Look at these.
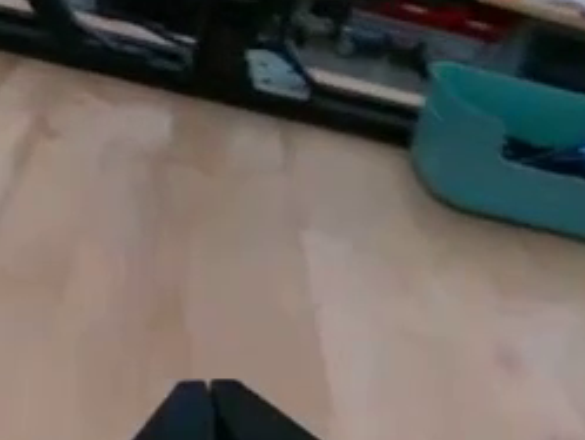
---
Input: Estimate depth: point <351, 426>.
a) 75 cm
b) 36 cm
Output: b
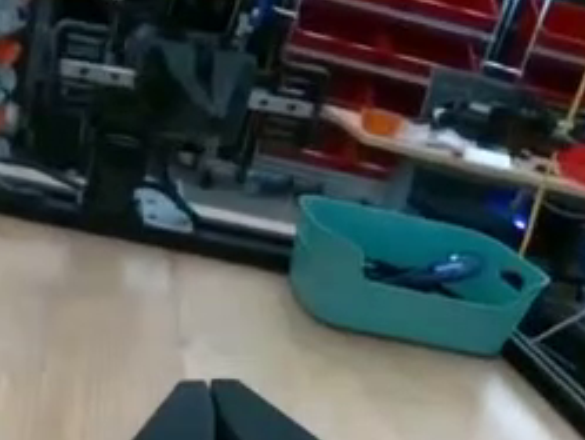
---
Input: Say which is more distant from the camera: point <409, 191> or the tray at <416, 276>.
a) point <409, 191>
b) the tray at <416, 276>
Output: a
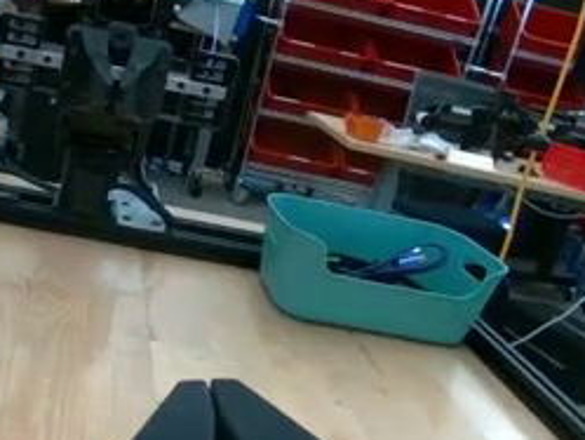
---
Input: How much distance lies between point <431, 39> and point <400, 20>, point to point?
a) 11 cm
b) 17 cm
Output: b
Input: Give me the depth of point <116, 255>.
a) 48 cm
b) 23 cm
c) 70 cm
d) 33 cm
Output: c
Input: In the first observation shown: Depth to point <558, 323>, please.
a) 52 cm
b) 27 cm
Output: a
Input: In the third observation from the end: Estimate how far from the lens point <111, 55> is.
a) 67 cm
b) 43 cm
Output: a
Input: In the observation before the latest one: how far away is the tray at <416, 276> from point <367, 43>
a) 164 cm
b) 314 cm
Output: b
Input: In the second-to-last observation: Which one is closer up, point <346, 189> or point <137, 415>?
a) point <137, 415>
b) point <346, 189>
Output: a
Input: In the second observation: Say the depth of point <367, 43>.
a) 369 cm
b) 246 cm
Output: a
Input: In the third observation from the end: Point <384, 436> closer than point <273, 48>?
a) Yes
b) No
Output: a
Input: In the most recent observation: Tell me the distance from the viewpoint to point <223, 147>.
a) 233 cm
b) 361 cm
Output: b
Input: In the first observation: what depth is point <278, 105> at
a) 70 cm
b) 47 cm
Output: a
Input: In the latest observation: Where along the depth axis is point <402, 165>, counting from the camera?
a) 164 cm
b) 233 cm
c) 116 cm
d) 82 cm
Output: b
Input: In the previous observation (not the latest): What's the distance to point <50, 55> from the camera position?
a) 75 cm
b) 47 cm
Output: b
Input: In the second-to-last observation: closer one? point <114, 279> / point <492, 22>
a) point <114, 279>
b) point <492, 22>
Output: a
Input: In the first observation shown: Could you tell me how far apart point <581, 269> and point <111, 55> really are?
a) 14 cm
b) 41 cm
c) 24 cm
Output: b
